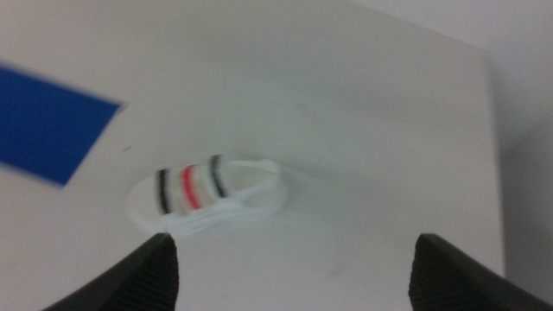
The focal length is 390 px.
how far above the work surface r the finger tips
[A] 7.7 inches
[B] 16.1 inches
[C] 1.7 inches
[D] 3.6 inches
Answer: A
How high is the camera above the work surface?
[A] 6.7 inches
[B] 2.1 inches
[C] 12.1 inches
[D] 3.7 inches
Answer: C
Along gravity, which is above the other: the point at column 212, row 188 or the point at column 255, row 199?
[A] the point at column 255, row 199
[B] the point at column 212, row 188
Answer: B
